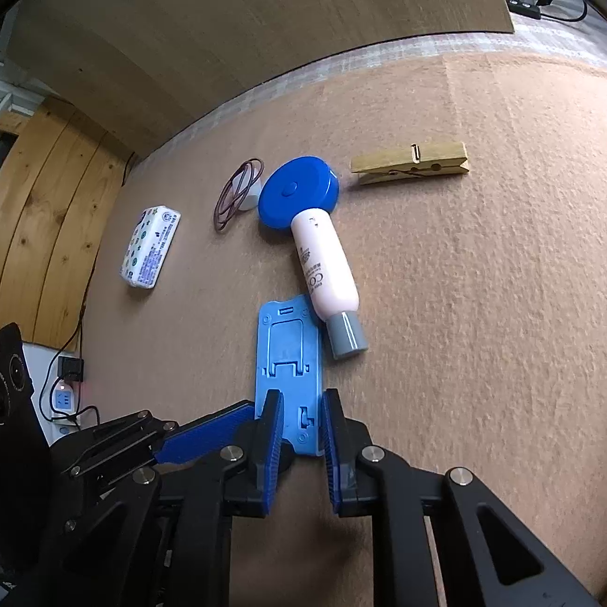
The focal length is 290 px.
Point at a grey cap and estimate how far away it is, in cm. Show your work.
Position in the image: (345, 329)
Edge pixels: (338, 313), (352, 355)
Size in the image = √((352 - 338)² + (355 - 313)²) = 44 px
Real size ≈ 1.8 cm
Distance = focal length · real size / size in the image = 290 · 1.8 / 44 = 11.9 cm
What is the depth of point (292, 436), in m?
0.126
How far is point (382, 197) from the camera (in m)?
0.132
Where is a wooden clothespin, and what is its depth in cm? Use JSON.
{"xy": [433, 158], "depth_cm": 10.7}
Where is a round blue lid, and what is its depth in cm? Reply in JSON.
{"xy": [306, 182], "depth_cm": 14.5}
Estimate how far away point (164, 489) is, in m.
0.065
